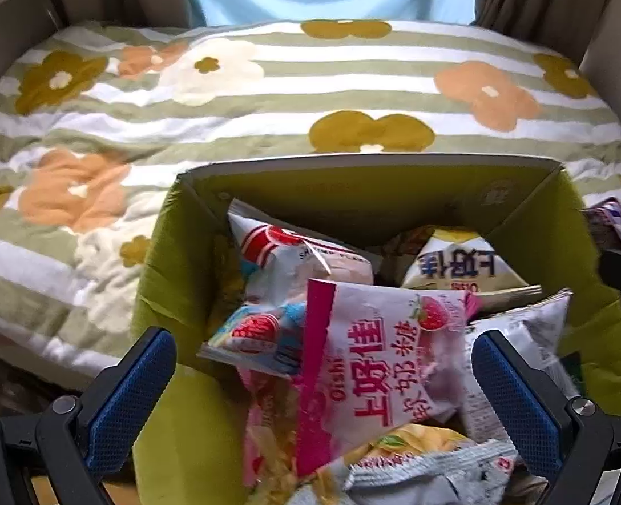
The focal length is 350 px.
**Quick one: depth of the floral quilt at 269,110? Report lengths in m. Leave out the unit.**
0.727

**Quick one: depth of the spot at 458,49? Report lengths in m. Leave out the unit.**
0.830

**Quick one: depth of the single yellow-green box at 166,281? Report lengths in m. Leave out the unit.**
0.212

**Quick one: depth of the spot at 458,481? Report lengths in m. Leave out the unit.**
0.112

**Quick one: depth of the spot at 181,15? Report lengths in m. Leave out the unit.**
1.023

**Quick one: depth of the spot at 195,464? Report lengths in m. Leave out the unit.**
0.181

